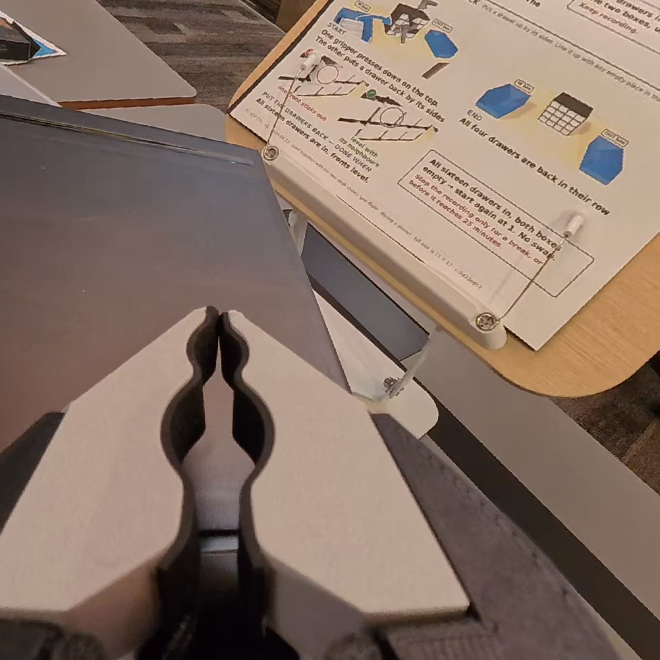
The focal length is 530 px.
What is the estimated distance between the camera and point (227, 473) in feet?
0.487

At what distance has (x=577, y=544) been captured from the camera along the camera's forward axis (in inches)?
19.67

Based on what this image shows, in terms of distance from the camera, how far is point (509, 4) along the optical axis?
416 millimetres

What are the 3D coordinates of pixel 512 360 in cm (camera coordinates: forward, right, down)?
(35.7, 10.7, 2.1)

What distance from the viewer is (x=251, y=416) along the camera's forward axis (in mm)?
100

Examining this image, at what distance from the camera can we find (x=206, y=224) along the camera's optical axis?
9.11 inches

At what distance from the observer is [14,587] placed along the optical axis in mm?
57

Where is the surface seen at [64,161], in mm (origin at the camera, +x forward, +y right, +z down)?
(222, -118, -75)

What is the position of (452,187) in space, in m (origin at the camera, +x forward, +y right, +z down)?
(0.387, 0.076, -0.094)

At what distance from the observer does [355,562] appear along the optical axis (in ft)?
0.229

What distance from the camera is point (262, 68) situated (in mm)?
433

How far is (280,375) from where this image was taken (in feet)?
0.345

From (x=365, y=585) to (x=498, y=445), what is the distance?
509 millimetres
